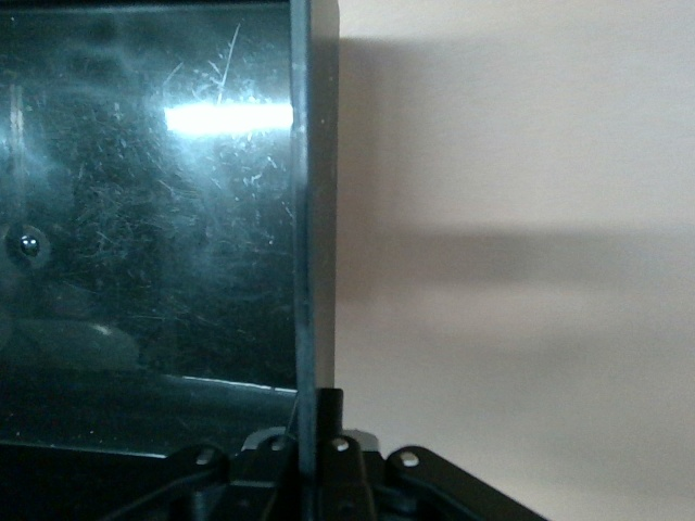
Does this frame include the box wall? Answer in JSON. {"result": true}
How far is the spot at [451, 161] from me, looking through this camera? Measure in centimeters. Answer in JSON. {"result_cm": 21.8}
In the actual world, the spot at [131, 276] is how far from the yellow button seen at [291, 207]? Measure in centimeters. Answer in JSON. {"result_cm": null}
